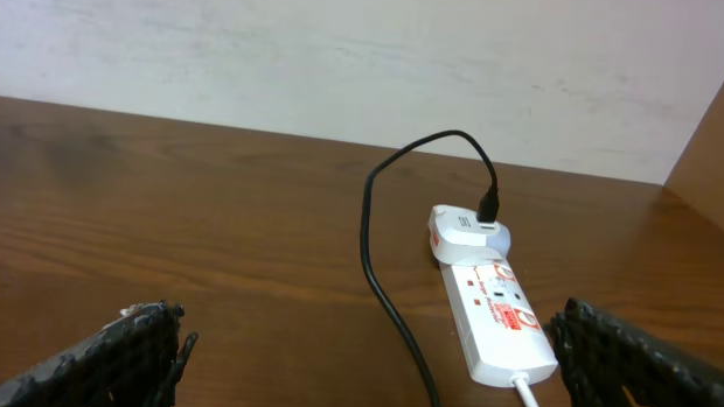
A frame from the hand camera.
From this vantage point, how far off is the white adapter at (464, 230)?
Roughly 340 millimetres.
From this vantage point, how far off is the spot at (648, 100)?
Roughly 585 millimetres.
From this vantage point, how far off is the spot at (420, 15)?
Roughly 523 millimetres.
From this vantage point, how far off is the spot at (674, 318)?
Roughly 361 millimetres.
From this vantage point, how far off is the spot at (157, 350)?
Roughly 81 millimetres.
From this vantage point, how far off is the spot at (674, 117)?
Roughly 598 millimetres.
